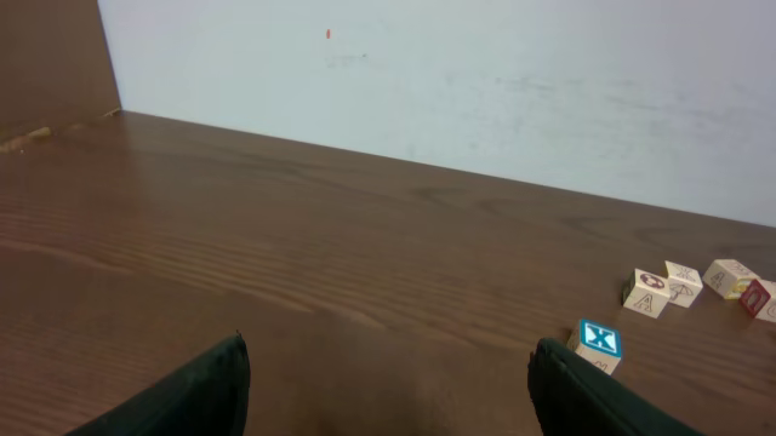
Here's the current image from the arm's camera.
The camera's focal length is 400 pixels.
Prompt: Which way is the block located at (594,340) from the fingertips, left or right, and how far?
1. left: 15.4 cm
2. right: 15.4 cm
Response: 2.

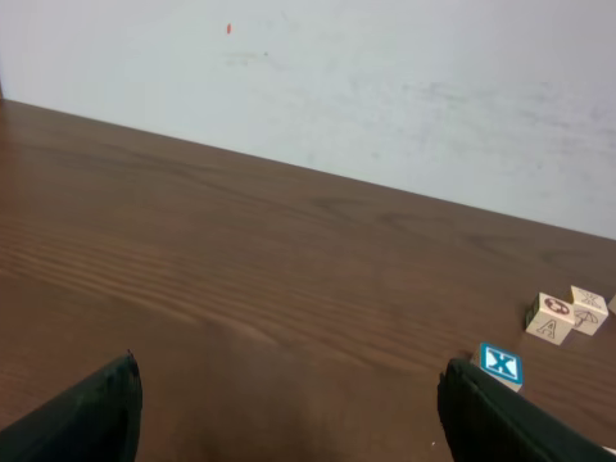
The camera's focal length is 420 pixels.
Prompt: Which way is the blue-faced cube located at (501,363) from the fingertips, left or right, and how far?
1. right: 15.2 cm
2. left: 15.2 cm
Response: 1.

